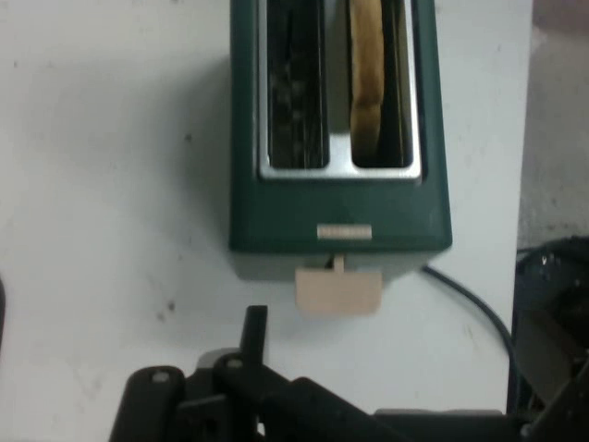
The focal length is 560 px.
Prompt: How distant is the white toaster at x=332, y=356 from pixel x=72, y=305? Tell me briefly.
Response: I don't see a white toaster.

Prompt: Is there a lever in view? True or false?
Response: True

Prompt: Is pixel x=433, y=46 less than 640 mm out from the lens? True or false?
Response: True

Prompt: Where in the image can you see the toaster?
Response: x=277, y=216

